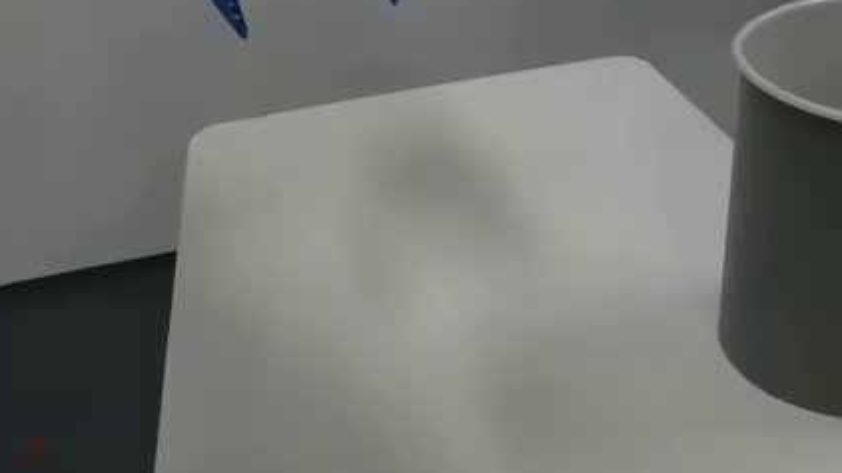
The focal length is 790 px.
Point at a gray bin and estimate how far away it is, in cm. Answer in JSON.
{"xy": [791, 210], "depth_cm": 47.0}
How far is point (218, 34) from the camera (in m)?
1.815
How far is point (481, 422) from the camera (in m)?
0.582
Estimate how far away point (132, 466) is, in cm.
171.0
